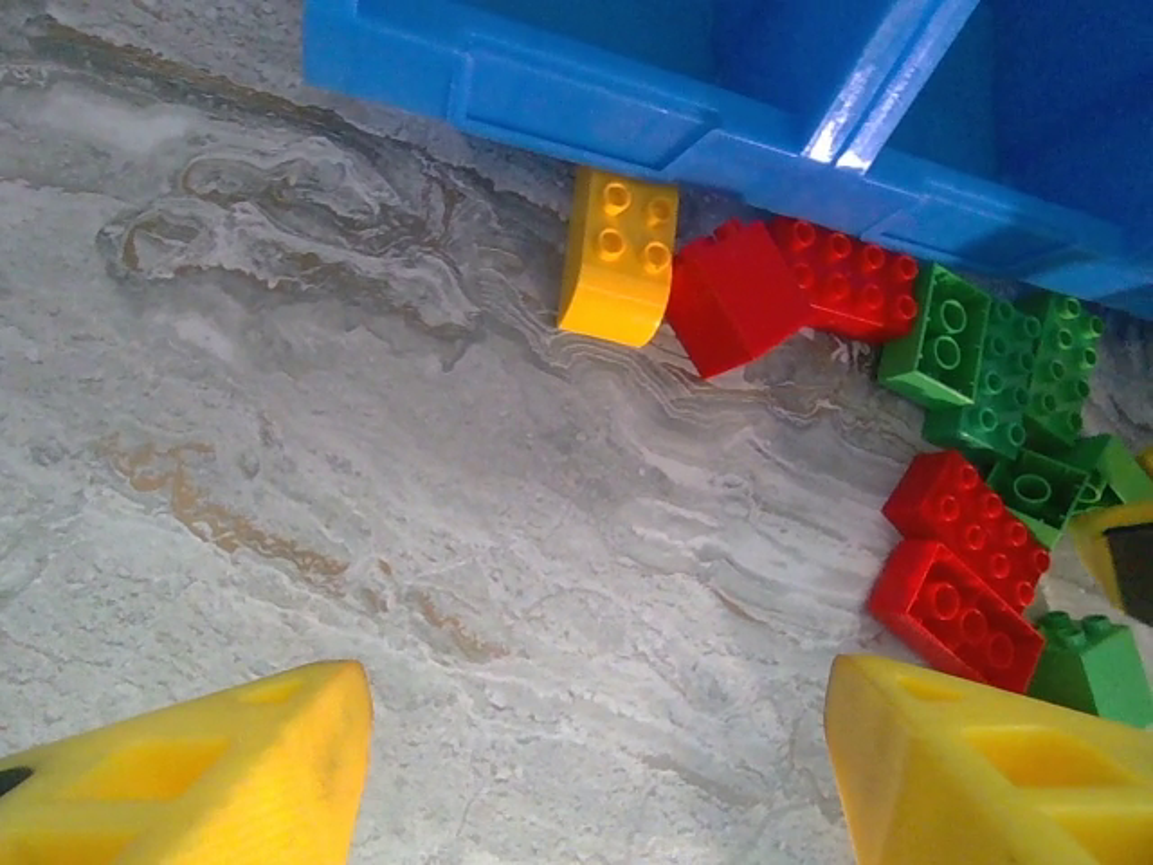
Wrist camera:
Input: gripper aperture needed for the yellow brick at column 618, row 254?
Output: Approximately 3.4 cm.
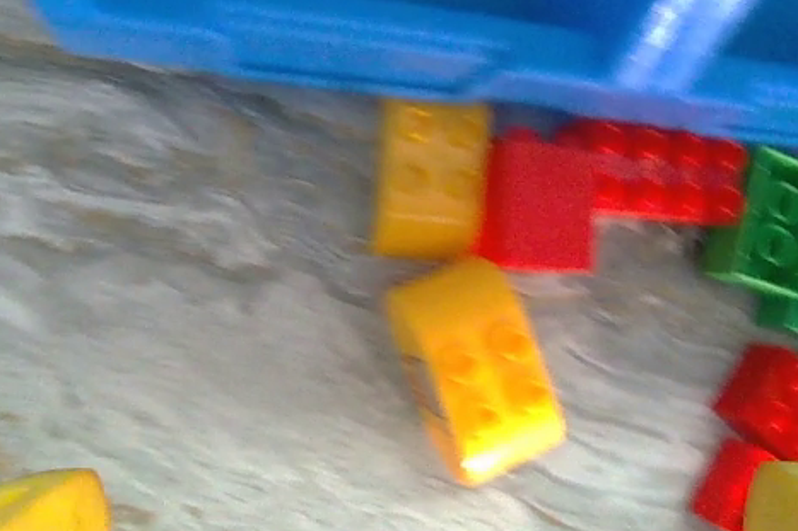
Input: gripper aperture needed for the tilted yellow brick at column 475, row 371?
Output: Approximately 3.3 cm.
